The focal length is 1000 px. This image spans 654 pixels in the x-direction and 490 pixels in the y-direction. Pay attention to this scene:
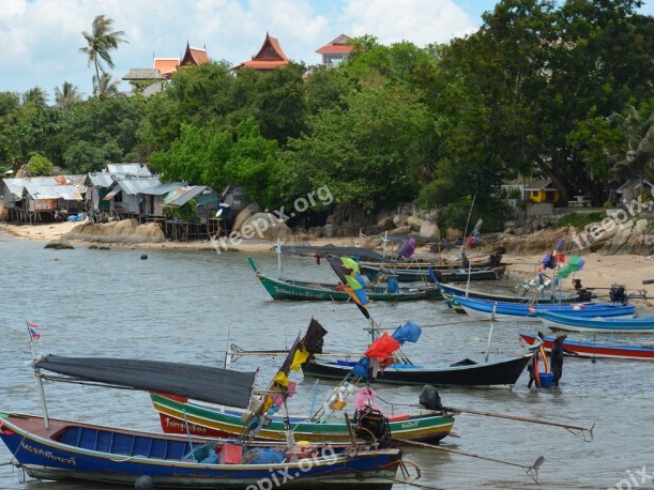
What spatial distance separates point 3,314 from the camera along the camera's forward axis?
3597 cm

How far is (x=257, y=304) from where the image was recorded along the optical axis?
124ft

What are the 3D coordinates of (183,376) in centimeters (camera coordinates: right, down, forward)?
(-220, 201, 1530)

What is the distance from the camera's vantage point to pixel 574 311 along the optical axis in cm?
2911

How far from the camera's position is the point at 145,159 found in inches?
2939

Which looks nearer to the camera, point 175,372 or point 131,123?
point 175,372

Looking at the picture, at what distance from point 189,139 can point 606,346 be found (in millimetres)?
41464

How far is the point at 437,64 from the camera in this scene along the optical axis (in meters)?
62.2

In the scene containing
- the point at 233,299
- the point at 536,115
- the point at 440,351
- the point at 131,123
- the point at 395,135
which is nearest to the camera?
the point at 440,351

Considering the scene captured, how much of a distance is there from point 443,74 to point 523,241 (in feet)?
31.9

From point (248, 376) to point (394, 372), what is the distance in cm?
675

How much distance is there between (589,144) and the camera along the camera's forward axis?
4453 cm

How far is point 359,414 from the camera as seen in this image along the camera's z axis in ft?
49.8

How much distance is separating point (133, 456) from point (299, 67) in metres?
51.1

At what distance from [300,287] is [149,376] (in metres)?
22.8

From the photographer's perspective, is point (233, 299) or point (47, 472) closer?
point (47, 472)

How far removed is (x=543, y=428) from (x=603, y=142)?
26.9 metres

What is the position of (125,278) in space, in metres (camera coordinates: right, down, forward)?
(-9.49, 1.59, 46.95)

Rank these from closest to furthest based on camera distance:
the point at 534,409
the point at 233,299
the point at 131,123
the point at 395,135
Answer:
the point at 534,409 → the point at 233,299 → the point at 395,135 → the point at 131,123

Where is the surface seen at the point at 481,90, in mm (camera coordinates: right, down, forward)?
(7357, -7388, 48109)

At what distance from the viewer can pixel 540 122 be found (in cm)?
4718

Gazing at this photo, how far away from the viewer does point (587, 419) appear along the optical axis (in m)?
19.7
